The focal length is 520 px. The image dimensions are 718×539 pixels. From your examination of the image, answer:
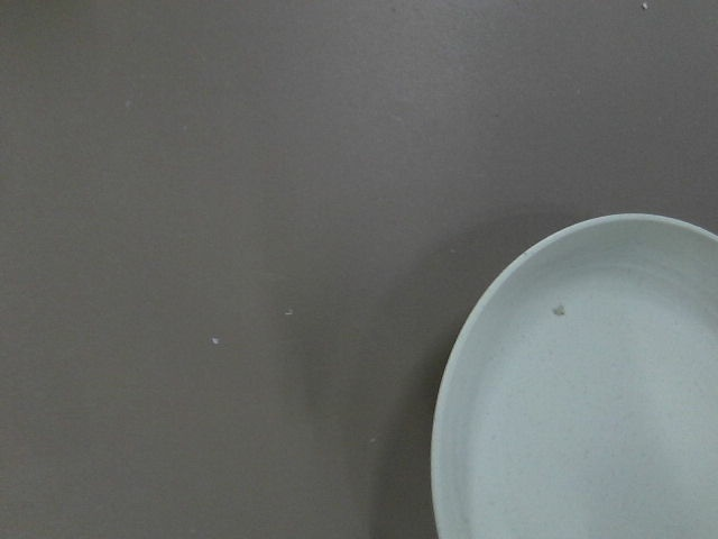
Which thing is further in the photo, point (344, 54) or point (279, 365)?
point (344, 54)

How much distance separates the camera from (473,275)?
0.209 m

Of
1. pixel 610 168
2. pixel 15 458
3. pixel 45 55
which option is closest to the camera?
pixel 15 458

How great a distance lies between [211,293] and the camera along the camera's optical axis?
179 millimetres

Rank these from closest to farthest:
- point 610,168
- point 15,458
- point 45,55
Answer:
point 15,458 → point 45,55 → point 610,168

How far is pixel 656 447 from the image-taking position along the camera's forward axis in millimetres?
220

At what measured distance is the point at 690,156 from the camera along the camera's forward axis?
9.82 inches

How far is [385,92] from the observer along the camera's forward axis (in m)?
0.211

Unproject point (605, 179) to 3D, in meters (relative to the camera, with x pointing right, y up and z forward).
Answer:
(0.110, 0.042, 0.234)

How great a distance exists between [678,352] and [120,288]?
22.8 centimetres

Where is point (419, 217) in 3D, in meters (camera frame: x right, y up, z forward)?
(0.023, 0.022, 0.206)

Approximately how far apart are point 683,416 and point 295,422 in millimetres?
169

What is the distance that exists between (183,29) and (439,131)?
105 millimetres

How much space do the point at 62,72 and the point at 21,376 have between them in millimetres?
102

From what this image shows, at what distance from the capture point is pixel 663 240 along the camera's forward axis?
208 mm

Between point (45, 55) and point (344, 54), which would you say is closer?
point (45, 55)

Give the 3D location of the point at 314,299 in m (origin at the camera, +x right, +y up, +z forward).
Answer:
(-0.016, -0.010, 0.189)

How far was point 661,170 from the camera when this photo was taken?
0.243 m

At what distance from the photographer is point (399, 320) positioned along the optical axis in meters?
0.196

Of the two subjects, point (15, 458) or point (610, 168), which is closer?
point (15, 458)

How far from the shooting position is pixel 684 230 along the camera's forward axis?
20.5 centimetres

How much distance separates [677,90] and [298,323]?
0.713 ft

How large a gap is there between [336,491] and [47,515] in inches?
3.49
